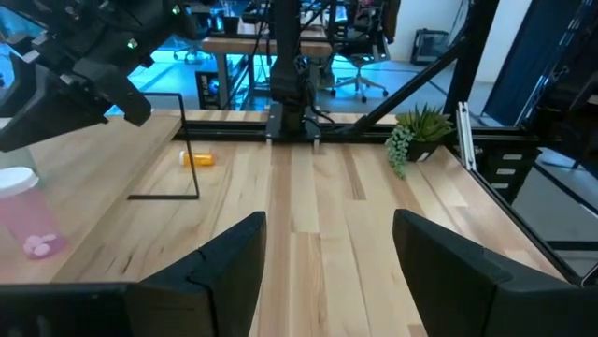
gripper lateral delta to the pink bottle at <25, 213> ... 19.3 centimetres to the left
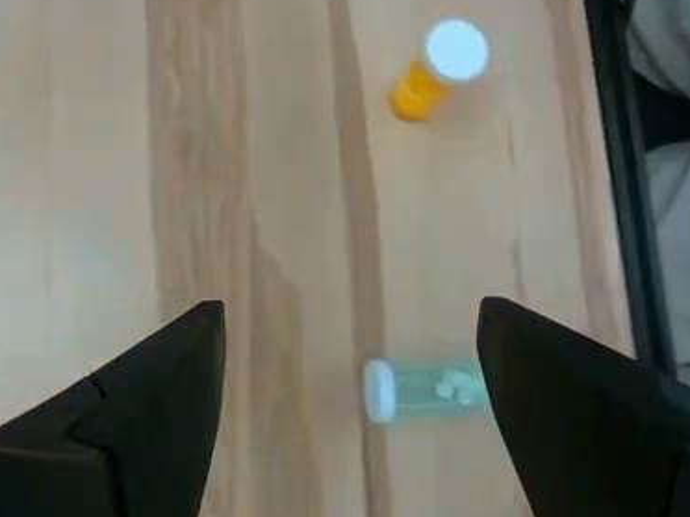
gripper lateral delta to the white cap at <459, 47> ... 5.5 centimetres to the right
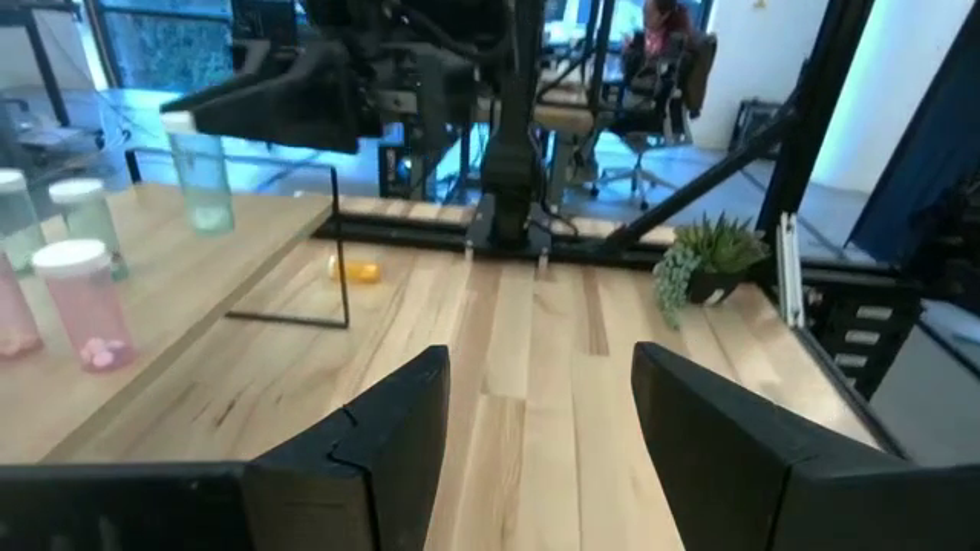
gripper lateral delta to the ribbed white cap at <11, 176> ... 31.5 centimetres to the left
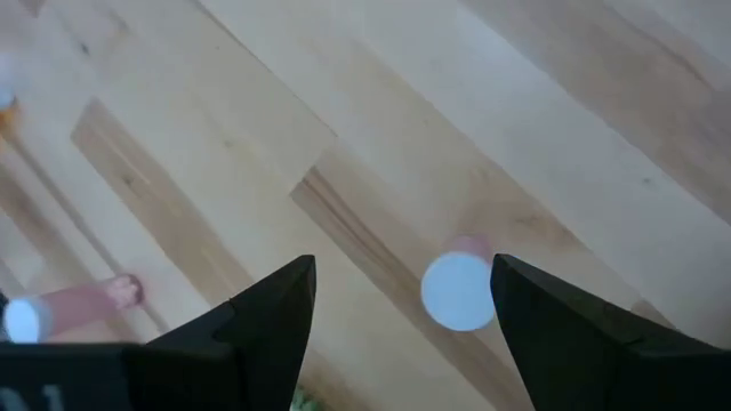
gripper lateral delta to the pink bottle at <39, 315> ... 18.6 centimetres to the left
